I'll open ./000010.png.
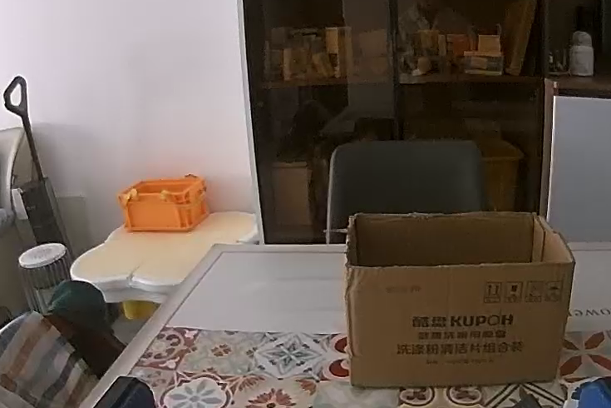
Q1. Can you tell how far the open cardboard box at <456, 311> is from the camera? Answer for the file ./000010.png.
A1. ~49.8cm

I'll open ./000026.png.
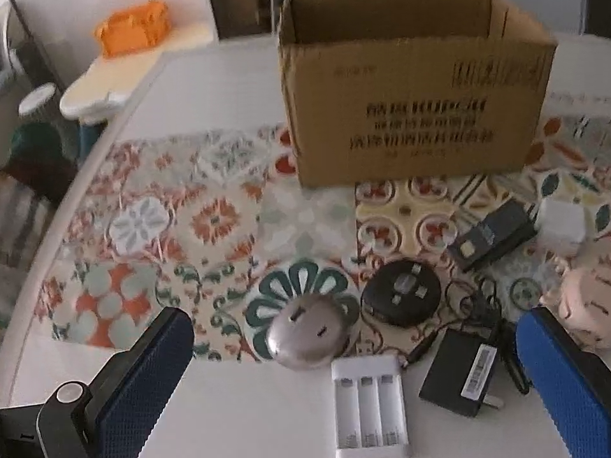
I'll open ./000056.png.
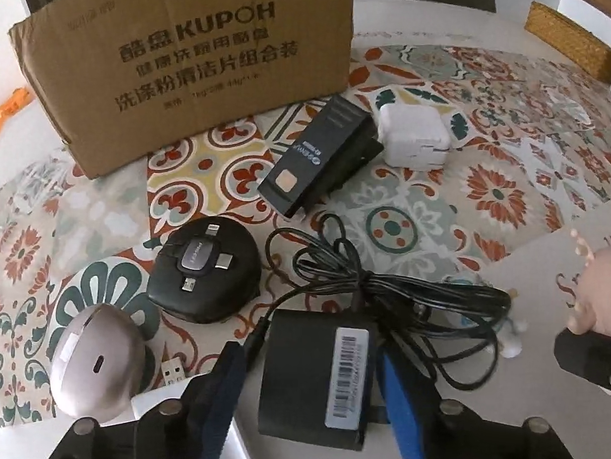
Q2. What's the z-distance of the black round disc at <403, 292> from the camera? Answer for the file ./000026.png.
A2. ~27.3cm

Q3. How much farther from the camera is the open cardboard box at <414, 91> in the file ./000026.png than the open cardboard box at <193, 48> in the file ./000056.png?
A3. 15.4cm

